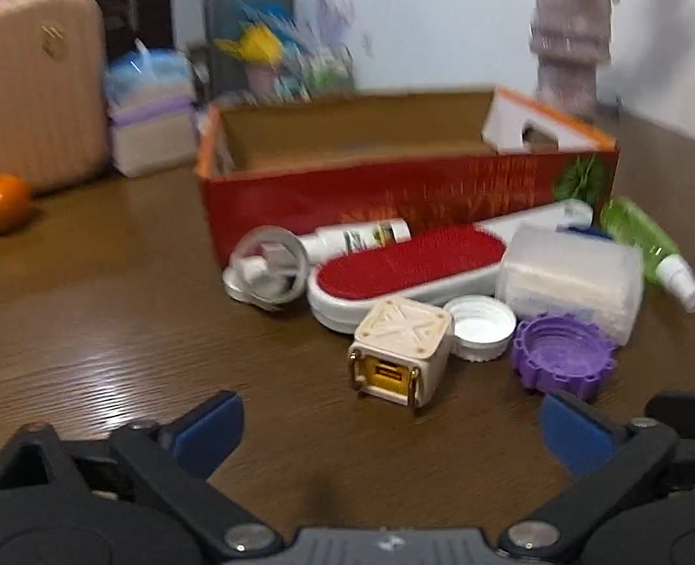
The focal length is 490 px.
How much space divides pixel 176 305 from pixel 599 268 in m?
0.260

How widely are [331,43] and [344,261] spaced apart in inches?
88.61

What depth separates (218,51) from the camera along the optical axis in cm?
273.0

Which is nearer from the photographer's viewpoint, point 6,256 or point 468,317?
point 468,317

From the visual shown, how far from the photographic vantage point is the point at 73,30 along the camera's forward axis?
0.407 m

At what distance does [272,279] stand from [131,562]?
0.237 m

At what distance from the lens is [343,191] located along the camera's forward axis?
31.8cm

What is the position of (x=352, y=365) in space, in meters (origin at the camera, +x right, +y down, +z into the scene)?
(0.002, 0.038, 0.223)

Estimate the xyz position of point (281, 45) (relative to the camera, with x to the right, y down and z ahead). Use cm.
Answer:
(-37.3, -125.2, 236.3)

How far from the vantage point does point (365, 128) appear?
52.4 centimetres

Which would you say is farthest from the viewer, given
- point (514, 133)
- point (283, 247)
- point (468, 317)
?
point (514, 133)

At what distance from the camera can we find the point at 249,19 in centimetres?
252.2

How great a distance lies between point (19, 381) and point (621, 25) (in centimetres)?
102.5

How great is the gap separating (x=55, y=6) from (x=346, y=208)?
1.301ft

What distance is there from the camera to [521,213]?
35.8 centimetres

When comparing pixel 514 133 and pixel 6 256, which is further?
pixel 514 133

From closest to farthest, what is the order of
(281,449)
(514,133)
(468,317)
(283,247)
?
(281,449)
(468,317)
(283,247)
(514,133)

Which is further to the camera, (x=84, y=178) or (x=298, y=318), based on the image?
(x=84, y=178)

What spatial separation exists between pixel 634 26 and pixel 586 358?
81.5cm

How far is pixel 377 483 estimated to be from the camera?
0.190 meters

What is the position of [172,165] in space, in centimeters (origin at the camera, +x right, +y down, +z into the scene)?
(-20.7, -13.4, 53.5)

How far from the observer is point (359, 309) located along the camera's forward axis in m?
0.253

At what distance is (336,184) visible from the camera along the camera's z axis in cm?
31.4
